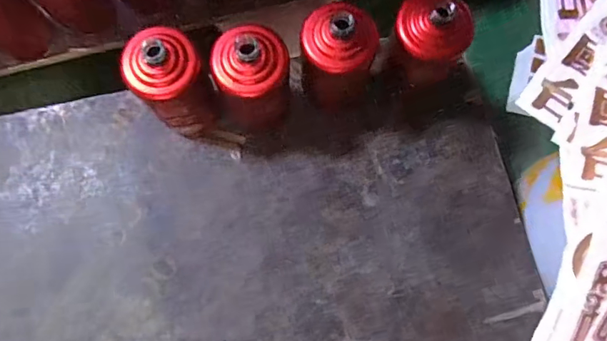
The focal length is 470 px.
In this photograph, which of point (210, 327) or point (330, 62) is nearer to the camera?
point (330, 62)

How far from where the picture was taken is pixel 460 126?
2.133 ft

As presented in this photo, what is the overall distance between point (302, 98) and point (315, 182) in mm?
120

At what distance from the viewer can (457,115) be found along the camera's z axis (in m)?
0.650

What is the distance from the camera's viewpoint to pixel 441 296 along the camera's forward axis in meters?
0.635

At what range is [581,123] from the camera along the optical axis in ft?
0.987

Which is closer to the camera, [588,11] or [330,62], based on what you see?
[588,11]

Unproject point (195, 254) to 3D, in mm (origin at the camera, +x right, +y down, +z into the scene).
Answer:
(-145, 112, 627)

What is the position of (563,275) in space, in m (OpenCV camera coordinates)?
(0.158, 0.063, 0.284)

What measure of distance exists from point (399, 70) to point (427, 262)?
267 mm

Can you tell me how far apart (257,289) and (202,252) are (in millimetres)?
89

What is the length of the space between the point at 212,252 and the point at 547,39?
0.468 meters

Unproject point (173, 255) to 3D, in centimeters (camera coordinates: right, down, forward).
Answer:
(-17.2, 11.2, 62.3)

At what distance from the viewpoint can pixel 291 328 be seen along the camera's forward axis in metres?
0.620

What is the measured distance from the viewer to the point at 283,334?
0.618m

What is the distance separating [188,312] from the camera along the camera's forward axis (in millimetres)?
615

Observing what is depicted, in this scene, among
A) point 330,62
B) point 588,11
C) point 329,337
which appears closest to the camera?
point 588,11

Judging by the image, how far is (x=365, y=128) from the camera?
2.168ft

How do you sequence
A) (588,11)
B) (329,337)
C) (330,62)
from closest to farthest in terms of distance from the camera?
(588,11) < (330,62) < (329,337)

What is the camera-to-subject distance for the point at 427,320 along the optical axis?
24.59 inches

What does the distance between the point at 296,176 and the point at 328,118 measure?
93mm

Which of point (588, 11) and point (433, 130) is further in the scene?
point (433, 130)

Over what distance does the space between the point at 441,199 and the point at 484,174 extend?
6.8cm
